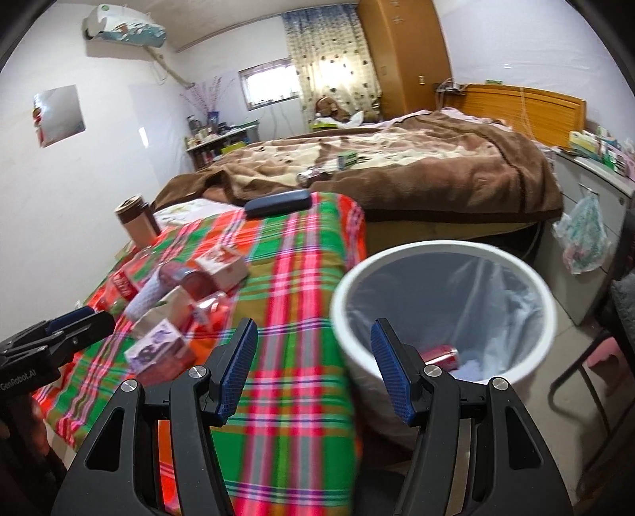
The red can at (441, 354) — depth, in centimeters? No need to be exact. about 27 cm
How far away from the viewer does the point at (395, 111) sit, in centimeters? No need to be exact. about 190 cm
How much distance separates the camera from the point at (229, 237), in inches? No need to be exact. about 18 in
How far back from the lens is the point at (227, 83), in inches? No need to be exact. about 83 in
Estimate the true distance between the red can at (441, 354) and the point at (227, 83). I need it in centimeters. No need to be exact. about 306 cm
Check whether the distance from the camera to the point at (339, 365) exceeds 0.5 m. no
